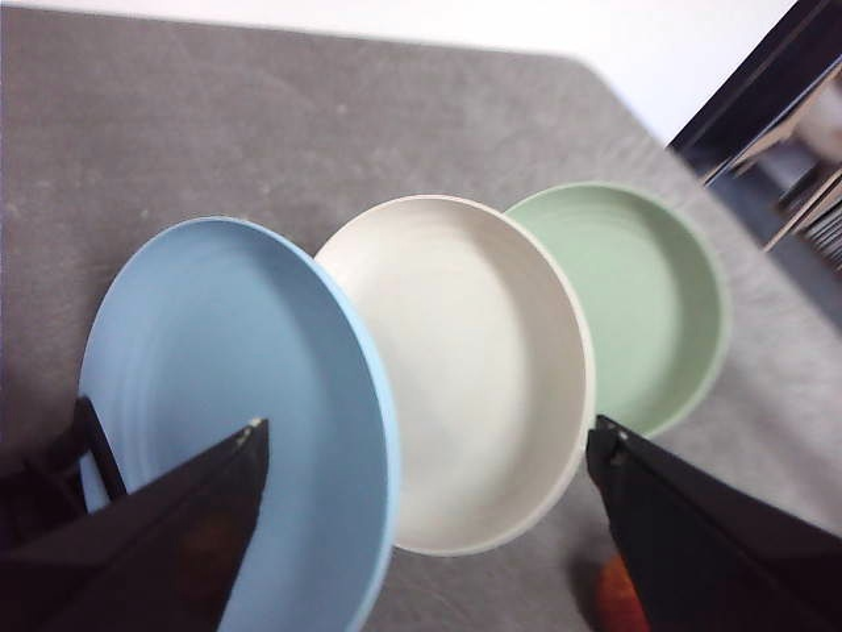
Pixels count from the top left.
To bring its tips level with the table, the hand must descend 0.25 metres.
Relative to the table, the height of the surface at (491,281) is 0.15 metres.
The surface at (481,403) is 0.11 metres above the table.
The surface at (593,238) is 0.13 metres above the table.
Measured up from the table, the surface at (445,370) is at 0.10 metres.
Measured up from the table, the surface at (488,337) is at 0.13 metres.
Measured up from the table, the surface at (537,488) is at 0.12 metres.
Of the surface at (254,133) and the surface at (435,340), the surface at (435,340) is higher.
